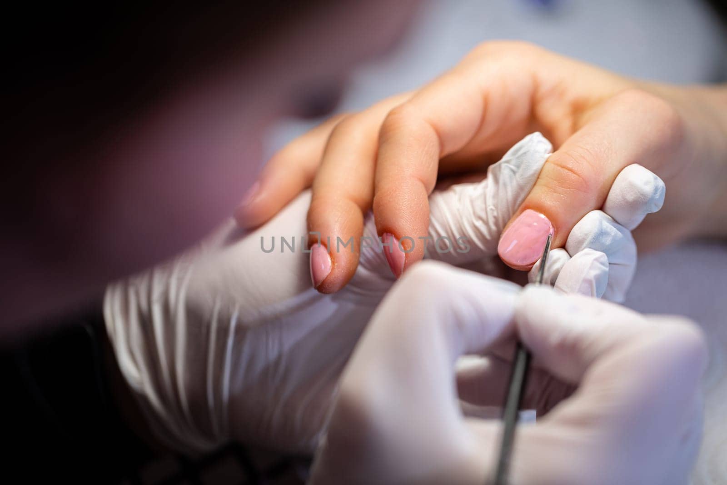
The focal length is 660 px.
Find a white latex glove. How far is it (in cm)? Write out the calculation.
Position in the image: (275, 323)
Edges: (133, 392), (547, 152)
Apparent size = √((547 − 133)² + (392 − 152)²) = 479 px
True size ≈ 13.5 cm
Depth = focal length × true size / apparent size = 660 × 13.5 / 479 = 18.6 cm
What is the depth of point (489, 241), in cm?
17.2
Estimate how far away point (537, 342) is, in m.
0.13
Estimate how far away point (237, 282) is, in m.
0.18
